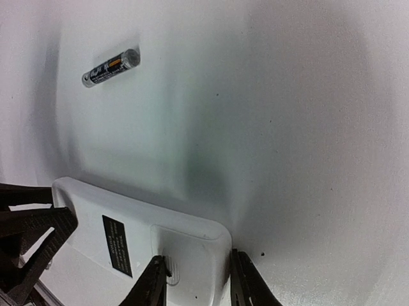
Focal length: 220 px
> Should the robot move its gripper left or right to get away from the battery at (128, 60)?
right
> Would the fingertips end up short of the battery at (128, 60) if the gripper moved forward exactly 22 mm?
yep
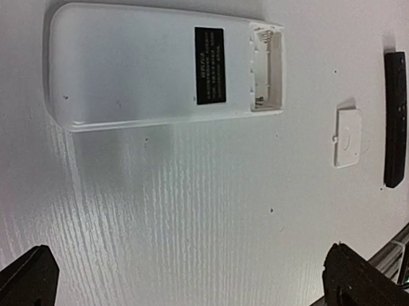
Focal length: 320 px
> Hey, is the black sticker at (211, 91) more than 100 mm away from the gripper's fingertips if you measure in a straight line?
nope
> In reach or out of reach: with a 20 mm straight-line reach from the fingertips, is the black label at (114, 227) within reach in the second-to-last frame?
nope
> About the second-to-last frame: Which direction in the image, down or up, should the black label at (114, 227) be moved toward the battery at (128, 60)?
up
